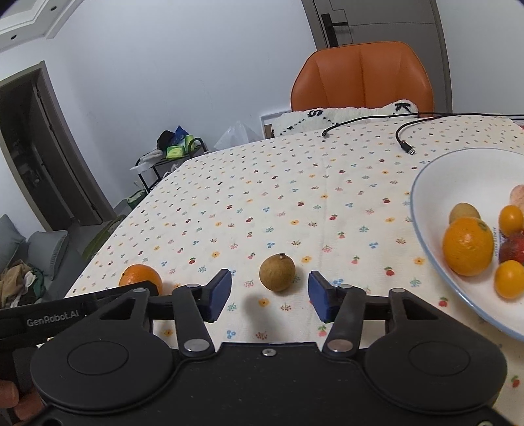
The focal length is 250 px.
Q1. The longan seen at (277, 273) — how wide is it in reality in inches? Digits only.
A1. 1.1

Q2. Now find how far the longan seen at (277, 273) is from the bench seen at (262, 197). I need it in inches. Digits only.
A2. 5.5

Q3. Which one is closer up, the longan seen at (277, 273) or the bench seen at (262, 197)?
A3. longan

